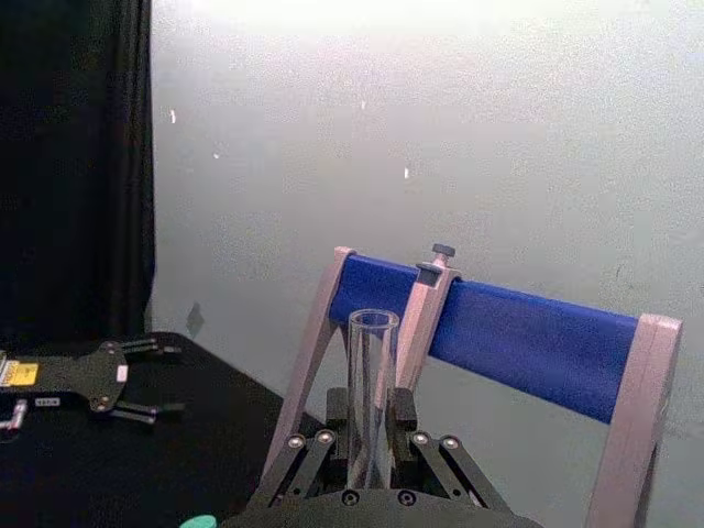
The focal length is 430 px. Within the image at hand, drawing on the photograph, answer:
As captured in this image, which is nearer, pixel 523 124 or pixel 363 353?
pixel 363 353

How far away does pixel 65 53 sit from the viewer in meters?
0.852

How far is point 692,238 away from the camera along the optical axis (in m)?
0.335

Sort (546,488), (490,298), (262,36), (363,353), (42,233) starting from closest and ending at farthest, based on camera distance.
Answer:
1. (363,353)
2. (490,298)
3. (546,488)
4. (262,36)
5. (42,233)

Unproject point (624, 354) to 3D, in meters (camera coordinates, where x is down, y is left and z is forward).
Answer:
(0.056, -0.170, 0.266)

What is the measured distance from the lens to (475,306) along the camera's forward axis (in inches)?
13.33

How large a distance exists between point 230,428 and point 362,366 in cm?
51.2

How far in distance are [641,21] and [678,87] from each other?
0.065m

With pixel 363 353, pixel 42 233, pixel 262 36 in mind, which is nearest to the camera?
pixel 363 353

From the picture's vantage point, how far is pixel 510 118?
0.428 metres

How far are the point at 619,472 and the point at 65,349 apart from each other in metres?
0.817

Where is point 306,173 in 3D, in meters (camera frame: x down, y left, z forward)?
(-0.134, 0.063, 0.635)

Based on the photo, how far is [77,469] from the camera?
18.81 inches

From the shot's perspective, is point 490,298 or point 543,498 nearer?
point 490,298

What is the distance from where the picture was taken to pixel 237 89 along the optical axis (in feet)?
2.456

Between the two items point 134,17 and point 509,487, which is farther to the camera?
point 134,17

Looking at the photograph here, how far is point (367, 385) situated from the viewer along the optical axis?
0.139 metres

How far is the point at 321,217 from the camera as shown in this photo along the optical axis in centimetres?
61.8

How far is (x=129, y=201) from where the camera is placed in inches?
37.45

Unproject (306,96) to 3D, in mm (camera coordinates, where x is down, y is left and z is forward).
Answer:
(-245, 63, 629)

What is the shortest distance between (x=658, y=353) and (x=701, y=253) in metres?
0.135

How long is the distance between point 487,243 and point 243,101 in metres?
0.503

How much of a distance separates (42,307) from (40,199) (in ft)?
0.724
